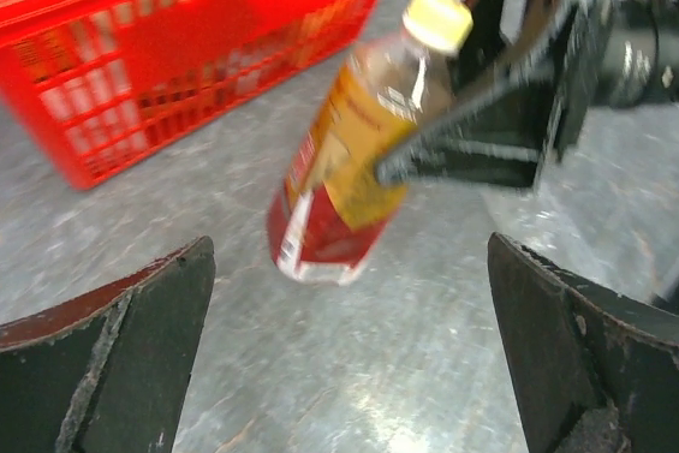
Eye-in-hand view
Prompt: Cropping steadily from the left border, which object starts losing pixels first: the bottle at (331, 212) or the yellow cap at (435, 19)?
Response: the bottle

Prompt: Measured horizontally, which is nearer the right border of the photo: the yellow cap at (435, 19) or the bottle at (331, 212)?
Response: the yellow cap

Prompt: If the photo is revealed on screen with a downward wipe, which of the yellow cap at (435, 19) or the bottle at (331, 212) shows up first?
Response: the yellow cap

